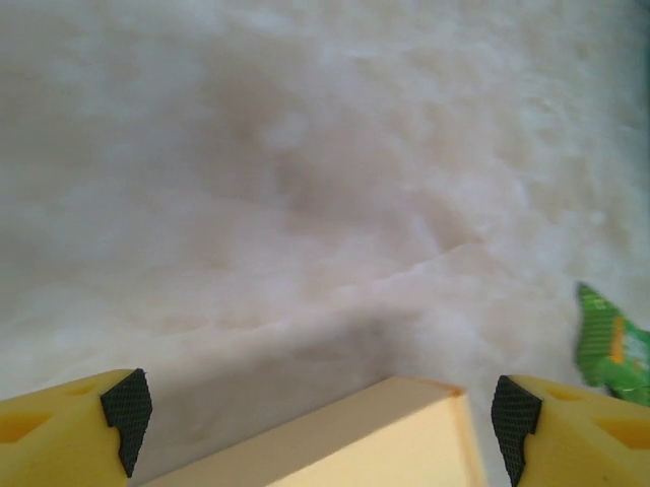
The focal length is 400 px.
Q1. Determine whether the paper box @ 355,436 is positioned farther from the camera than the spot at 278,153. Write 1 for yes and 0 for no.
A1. 0

